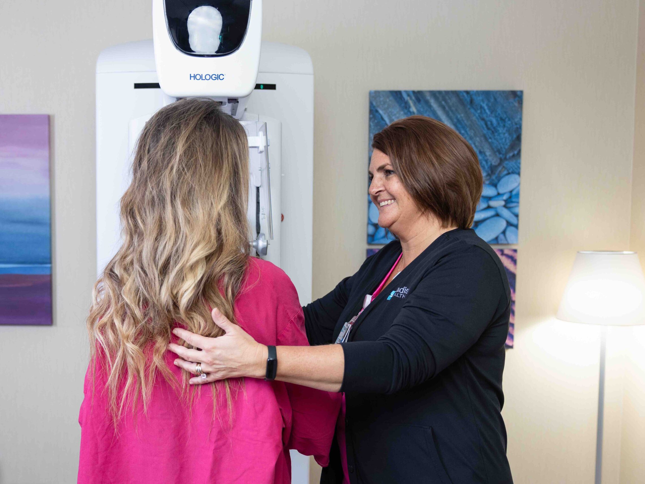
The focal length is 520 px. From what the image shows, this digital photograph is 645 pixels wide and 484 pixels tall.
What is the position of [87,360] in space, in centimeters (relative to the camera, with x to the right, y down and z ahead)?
(-111, 56, 243)

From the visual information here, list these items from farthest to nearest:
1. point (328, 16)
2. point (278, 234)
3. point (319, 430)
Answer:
1. point (328, 16)
2. point (278, 234)
3. point (319, 430)

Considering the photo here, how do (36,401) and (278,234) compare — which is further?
(36,401)

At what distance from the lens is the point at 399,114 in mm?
2291

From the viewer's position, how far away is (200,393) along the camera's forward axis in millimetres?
901

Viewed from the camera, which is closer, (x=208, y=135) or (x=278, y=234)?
(x=208, y=135)

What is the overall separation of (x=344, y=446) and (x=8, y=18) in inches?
91.4

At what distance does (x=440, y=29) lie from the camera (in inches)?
90.6

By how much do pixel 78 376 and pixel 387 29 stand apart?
2.13 m

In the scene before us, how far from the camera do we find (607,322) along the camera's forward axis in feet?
6.70

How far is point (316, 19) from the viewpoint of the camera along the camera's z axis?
230 centimetres

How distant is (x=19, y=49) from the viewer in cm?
230

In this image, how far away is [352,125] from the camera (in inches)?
91.5

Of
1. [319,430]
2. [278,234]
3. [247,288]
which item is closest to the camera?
[247,288]

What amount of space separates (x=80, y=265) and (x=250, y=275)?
1.72 meters

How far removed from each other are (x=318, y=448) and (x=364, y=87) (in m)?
1.65

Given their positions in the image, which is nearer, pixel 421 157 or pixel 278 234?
pixel 421 157

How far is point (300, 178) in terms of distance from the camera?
1760 mm

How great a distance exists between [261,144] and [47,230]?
1.43 m

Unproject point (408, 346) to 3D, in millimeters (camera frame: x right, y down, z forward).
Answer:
(162, 198, 973)

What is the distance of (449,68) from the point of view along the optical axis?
2.31m

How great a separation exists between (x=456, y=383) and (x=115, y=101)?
135cm

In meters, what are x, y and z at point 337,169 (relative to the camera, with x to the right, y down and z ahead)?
(0.07, -0.33, 2.34)
